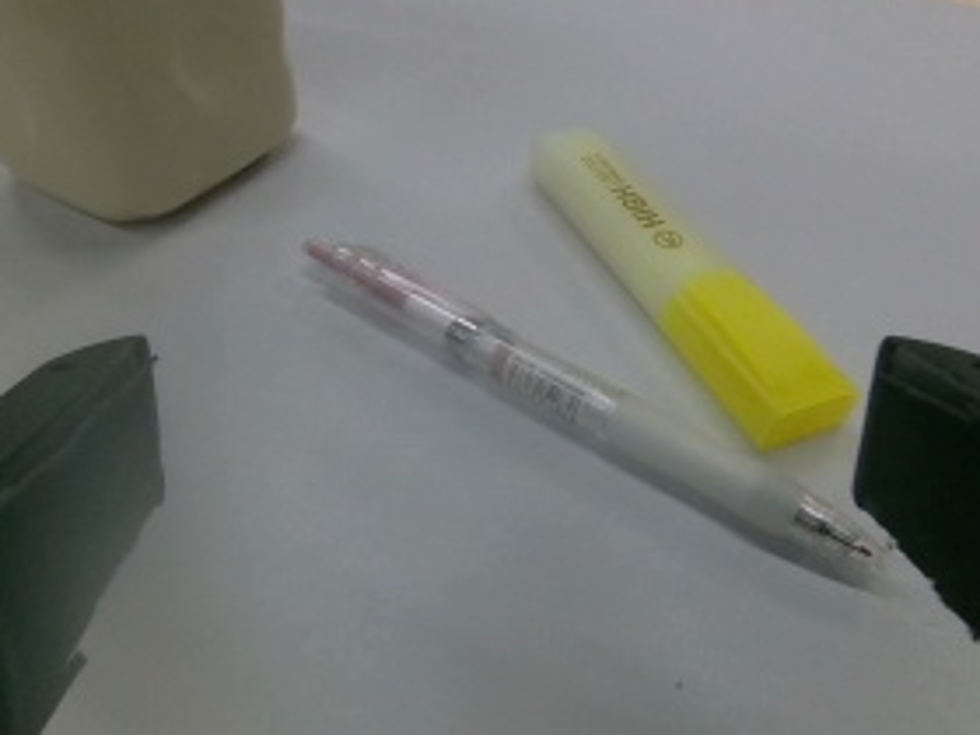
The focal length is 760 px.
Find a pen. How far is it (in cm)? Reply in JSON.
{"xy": [729, 484], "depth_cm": 14.7}
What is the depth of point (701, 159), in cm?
24.6
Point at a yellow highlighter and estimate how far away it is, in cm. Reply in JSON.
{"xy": [775, 379], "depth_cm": 15.7}
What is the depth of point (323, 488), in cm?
15.7
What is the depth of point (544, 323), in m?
0.191
